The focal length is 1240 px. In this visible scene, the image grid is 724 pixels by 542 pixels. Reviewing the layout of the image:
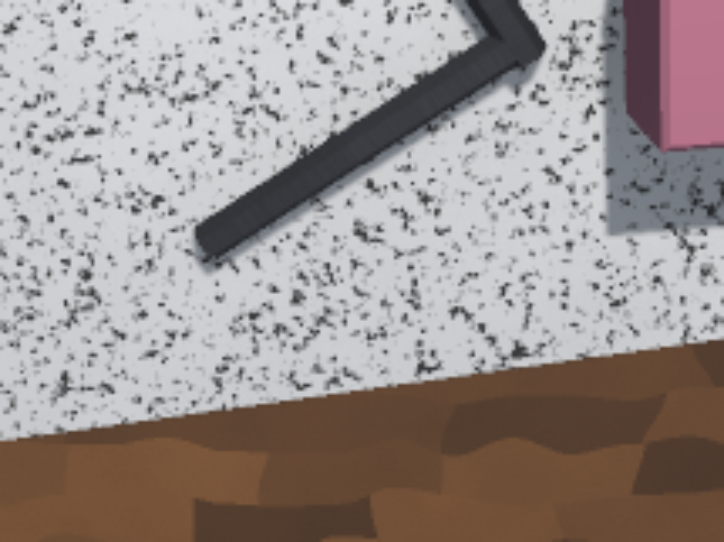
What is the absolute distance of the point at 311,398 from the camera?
0.291m

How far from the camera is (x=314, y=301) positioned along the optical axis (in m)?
0.281

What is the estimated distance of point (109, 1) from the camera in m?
0.252

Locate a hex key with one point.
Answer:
(402, 109)

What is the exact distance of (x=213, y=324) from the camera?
0.925ft

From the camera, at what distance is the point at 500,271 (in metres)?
0.279
